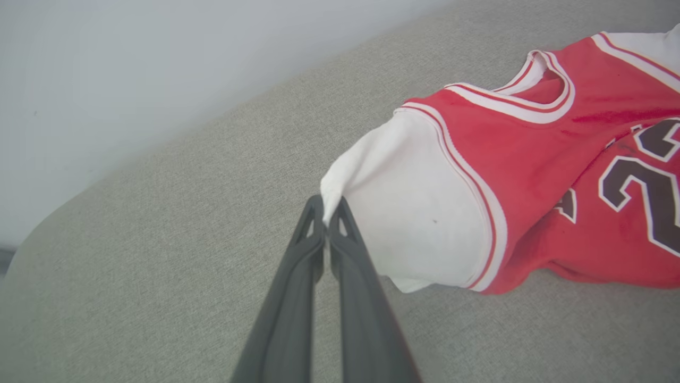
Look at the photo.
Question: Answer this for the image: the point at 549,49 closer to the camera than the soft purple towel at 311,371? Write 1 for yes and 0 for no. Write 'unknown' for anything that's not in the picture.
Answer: unknown

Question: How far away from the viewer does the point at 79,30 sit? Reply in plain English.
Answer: Roughly 33.1 centimetres.

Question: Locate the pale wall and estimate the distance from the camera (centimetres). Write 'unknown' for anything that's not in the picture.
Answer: 133,64, 39.3 centimetres

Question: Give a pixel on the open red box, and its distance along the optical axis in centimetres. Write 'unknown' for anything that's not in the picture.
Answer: unknown

